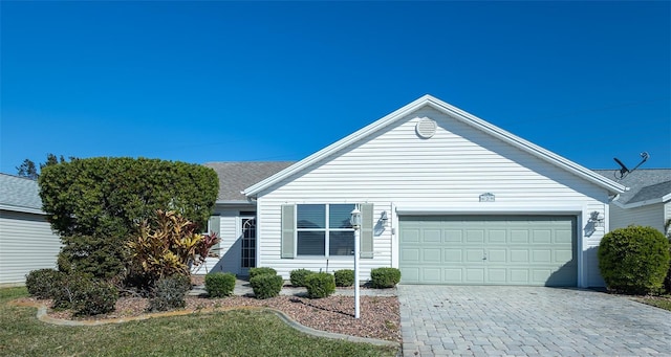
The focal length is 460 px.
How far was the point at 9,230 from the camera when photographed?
50.0ft

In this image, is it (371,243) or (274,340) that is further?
(371,243)

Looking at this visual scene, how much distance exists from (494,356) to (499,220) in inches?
308

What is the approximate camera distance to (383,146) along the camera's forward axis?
13656mm

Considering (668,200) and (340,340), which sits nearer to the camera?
(340,340)

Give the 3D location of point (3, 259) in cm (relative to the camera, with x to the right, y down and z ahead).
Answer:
(-1073, 261, 1499)

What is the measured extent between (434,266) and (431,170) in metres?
2.79

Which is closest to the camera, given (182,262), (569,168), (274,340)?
(274,340)

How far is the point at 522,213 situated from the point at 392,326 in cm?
708

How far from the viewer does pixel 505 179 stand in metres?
13.2

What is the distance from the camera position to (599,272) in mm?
12797

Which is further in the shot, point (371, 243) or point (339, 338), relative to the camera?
point (371, 243)

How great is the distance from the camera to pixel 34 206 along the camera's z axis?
16047 mm

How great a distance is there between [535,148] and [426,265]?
4.50 meters

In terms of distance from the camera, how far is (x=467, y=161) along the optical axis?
1335 centimetres

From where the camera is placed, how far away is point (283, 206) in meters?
13.7

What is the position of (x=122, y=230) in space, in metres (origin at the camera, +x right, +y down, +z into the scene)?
(-5.12, 1.26, 11.12)

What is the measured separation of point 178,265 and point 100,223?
2242 millimetres

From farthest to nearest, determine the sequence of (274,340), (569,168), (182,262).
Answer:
(569,168), (182,262), (274,340)

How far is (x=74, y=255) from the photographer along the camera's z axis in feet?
36.2

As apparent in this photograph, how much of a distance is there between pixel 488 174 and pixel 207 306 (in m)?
8.41

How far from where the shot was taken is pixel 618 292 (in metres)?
11.9

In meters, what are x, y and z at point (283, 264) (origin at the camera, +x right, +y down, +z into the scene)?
(-1.53, 2.53, 13.66)
